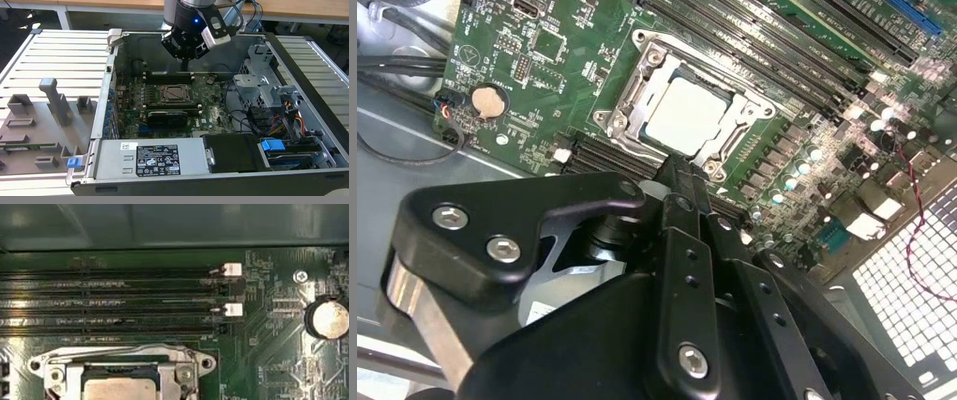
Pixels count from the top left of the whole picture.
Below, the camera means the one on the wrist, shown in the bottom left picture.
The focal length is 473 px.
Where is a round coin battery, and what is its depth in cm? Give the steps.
Location: (328, 318)
Endpoints: (328, 296), (328, 339)
Size in pixels = 339 − 296 = 43 px
Real size ≈ 2.3 cm
Distance from the camera = focal length × real size ÷ size in pixels = 473 × 2.3 ÷ 43 = 25.3 cm
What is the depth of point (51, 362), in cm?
25.9
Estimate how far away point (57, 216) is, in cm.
18.4
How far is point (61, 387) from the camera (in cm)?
25.7
